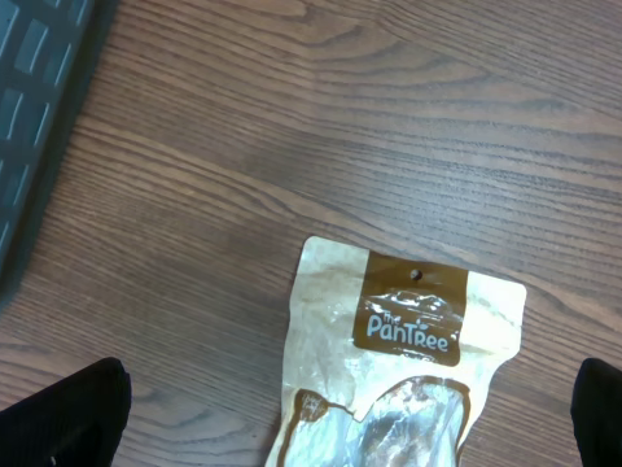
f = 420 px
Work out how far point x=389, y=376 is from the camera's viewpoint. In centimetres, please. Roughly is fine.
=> About 26 cm.
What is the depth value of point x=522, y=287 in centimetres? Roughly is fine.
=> About 28 cm.
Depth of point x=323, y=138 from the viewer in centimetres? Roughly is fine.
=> About 29 cm.
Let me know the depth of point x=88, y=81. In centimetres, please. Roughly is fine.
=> About 29 cm.
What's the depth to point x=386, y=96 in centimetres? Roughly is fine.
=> About 28 cm.
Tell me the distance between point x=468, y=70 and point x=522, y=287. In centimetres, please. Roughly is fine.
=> About 15 cm.
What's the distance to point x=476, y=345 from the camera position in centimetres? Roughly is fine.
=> About 26 cm.
